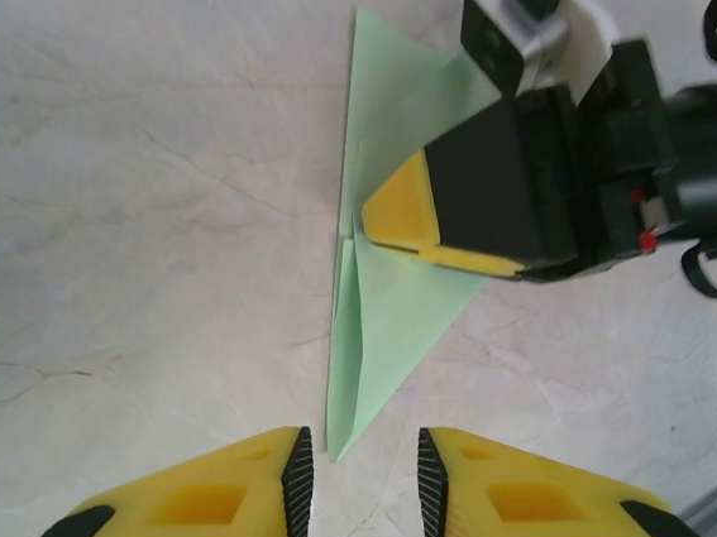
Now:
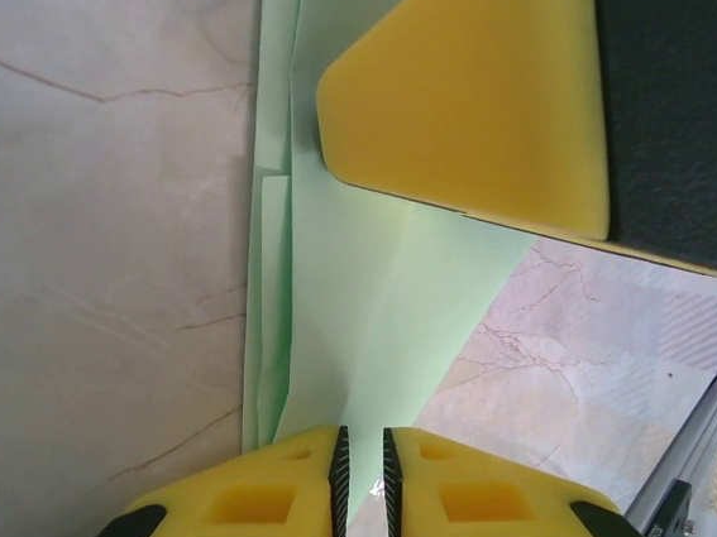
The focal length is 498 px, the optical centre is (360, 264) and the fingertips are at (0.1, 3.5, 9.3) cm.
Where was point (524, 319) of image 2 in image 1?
[492, 335]
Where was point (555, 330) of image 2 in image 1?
[521, 350]
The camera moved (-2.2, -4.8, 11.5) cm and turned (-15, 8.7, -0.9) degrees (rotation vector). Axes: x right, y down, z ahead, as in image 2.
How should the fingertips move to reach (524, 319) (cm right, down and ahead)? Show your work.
Match in image 1: (492, 335)
Lens distortion: small
Without the rotation = (492, 335) rotated by (15, -8.7, 0.9) degrees = (413, 205)
Shift in y = 205 − 319 = -114 px
Pixels from centre = 205 − 264 = -59 px
Depth = (focal length × move down − pixels from centre × move ahead) / shift = (498 × (-4.8) − (-59) × 11.5) / (-114) = (-2390.4 − (-678.5)) / (-114) = -1711.9 / (-114) = 15.0 cm
Right of the camera = (x − centre x) × depth / focal length = (524 − 360) × 15.0 / 498 = 4.9 cm
Down from the camera = (y − centre y) × depth / focal length = (319 − 264) × 15.0 / 498 = 1.7 cm
Offset = (right, down, depth) − fingertips = (4.9, 1.7, 15.0) − (0.1, 3.5, 9.3) = (4.8, -1.8, 5.7) cm
Between the fingers? no
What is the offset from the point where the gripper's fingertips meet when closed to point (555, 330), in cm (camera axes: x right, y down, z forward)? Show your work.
Match in image 1: (521, 350)
Lens distortion: small
Without the rotation = (521, 350) rotated by (15, -8.7, 0.9) degrees = (439, 220)
Shift in x = 439 − 555 = -116 px
Pixels from centre = 439 − 360 = 79 px
Depth = (focal length × move right − pixels from centre × move ahead) / shift = (498 × (-2.2) − 79 × 11.5) / (-116) = (-1095.6 − 908.5) / (-116) = -2004.1 / (-116) = 17.3 cm
Right of the camera = (x − centre x) × depth / focal length = (555 − 360) × 17.3 / 498 = 6.8 cm
Down from the camera = (y − centre y) × depth / focal length = (330 − 264) × 17.3 / 498 = 2.3 cm
Offset = (right, down, depth) − fingertips = (6.8, 2.3, 17.3) − (0.1, 3.5, 9.3) = (6.7, -1.2, 8.0) cm
Between the fingers? no
